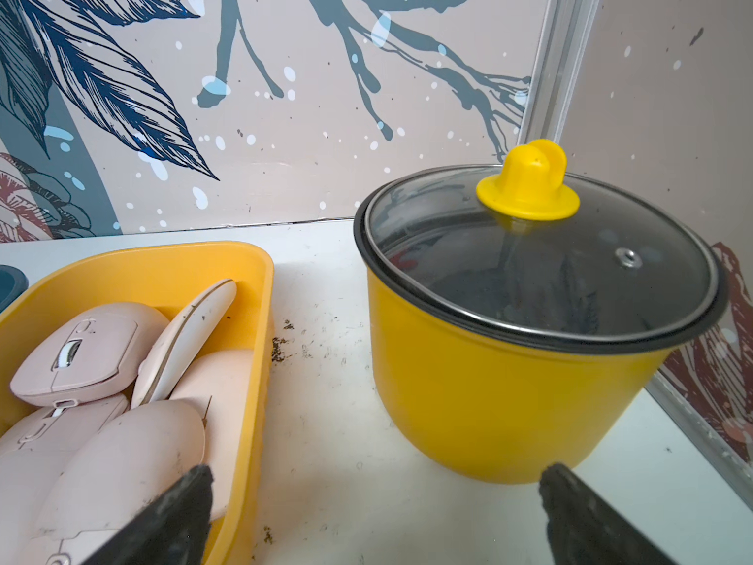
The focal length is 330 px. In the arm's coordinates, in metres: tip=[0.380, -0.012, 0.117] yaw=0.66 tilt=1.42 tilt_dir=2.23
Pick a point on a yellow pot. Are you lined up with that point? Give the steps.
Yellow pot: pixel (512, 390)
Spot straight below the gripper: below the picture
Offset right in the picture ≈ 0.053 m
Offset up in the picture ≈ 0.040 m
Picture right, in the arm's axes = (cos(yaw), sin(yaw)) = (cos(0.66), sin(0.66)) = (0.790, 0.613)
Picture up, in the arm's axes = (-sin(yaw), cos(yaw)) = (-0.613, 0.790)
Move = offset right × picture right + offset up × picture up = 0.053 × (0.790, 0.613) + 0.040 × (-0.613, 0.790) = (0.017, 0.064) m
New position = tip + move = (0.380, -0.012) + (0.017, 0.064) = (0.397, 0.052) m
Distance to move = √(0.017² + 0.064²) = 0.066 m
Lined up (within 0.02 m)? 0.066 ≥ 0.02, so no
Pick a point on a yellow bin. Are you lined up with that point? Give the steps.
Yellow bin: pixel (261, 329)
Spot straight below the gripper: below the picture
Offset right in the picture ≈ -0.070 m
Offset up in the picture ≈ 0.099 m
Picture right, in the arm's axes = (cos(yaw), sin(yaw)) = (cos(0.66), sin(0.66)) = (0.790, 0.613)
Picture up, in the arm's axes = (-sin(yaw), cos(yaw)) = (-0.613, 0.790)
Move = offset right × picture right + offset up × picture up = -0.070 × (0.790, 0.613) + 0.099 × (-0.613, 0.790) = (-0.116, 0.035) m
New position = tip + move = (0.380, -0.012) + (-0.116, 0.035) = (0.264, 0.023) m
Distance to move = √((-0.116)² + 0.035²) = 0.121 m
Lined up (within 0.02 m)? 0.121 ≥ 0.02, so no
